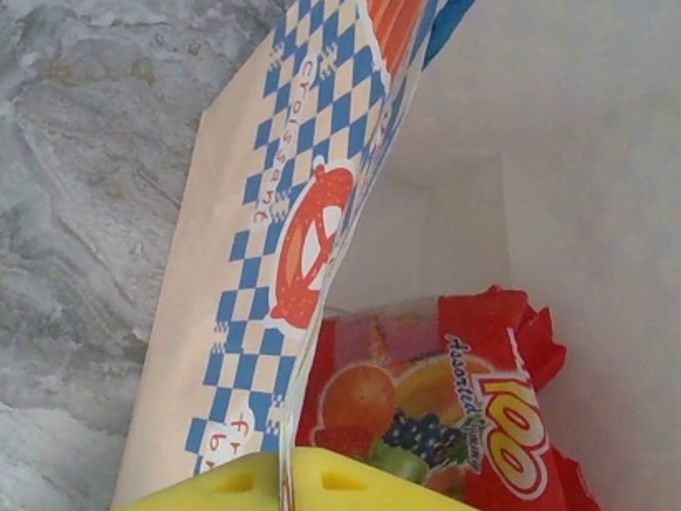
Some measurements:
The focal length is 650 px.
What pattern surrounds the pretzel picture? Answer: Blue and cream checks
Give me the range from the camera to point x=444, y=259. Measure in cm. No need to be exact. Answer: roughly 39 cm
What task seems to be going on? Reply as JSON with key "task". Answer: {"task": "handling a paper bag with a red packet in view"}
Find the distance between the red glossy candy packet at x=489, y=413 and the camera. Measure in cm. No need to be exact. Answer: roughly 27 cm
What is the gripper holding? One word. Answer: Bag
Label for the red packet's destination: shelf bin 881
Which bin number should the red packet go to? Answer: Bin 881
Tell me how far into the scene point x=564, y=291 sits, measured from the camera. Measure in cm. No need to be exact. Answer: roughly 33 cm
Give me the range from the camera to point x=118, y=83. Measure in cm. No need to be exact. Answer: roughly 35 cm
